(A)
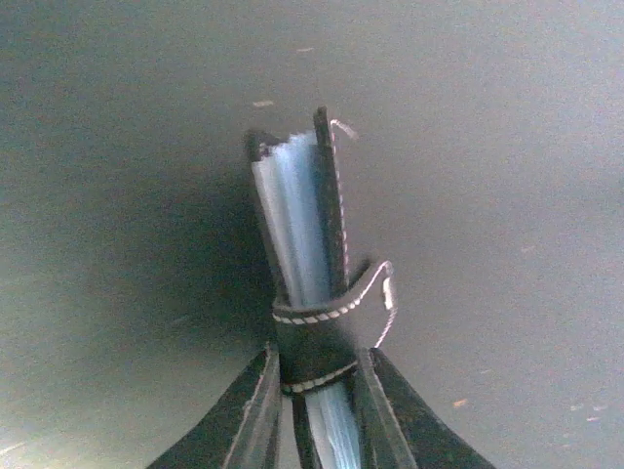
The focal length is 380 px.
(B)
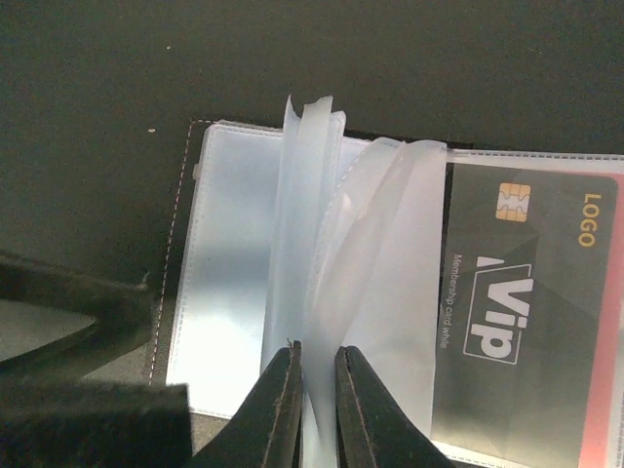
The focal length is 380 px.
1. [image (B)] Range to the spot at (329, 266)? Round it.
about 11 cm
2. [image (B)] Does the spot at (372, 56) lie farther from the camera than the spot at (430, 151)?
yes
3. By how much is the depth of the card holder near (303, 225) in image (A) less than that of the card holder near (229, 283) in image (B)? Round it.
4 cm
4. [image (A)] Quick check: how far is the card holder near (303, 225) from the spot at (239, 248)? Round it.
about 6 cm
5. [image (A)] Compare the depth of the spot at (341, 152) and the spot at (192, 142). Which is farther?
the spot at (341, 152)
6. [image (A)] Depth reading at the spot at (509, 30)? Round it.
about 24 cm
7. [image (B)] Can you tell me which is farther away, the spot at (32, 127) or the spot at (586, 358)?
the spot at (32, 127)
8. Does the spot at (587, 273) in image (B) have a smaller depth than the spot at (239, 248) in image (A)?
yes
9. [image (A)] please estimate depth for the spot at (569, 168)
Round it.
about 28 cm
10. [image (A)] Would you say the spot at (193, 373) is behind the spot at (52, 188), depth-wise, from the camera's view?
yes
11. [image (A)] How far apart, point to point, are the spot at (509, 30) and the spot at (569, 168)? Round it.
about 11 cm
